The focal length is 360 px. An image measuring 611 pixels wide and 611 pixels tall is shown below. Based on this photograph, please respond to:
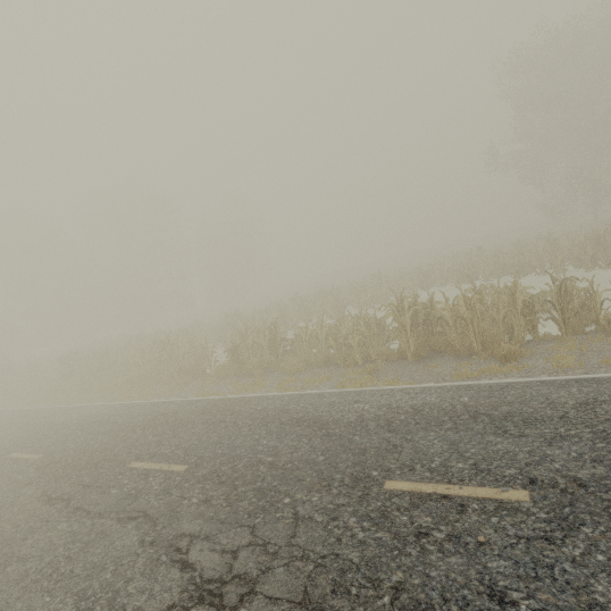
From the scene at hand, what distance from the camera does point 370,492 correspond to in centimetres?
507

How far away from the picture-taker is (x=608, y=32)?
82.0ft

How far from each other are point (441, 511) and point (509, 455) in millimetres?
1388

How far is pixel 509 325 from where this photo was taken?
1055cm

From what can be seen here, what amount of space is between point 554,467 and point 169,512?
221 inches

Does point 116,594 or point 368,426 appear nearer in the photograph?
point 116,594

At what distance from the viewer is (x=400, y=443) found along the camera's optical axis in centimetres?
605

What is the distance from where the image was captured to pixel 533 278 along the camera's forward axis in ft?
65.8

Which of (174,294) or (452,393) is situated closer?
(452,393)

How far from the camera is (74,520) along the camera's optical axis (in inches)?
260

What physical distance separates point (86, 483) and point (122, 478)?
90 centimetres

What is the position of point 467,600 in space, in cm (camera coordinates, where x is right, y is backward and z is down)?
(145, -332, 263)

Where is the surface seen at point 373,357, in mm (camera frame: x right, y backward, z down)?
(2209, -11775, 1653)

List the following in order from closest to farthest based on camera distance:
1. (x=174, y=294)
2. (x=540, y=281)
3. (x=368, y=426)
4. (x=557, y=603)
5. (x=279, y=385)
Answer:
1. (x=557, y=603)
2. (x=368, y=426)
3. (x=279, y=385)
4. (x=540, y=281)
5. (x=174, y=294)

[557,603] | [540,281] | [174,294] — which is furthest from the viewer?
[174,294]

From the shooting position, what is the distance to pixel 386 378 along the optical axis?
362 inches

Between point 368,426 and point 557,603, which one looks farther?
point 368,426

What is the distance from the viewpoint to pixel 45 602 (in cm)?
492

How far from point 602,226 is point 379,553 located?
1332 inches
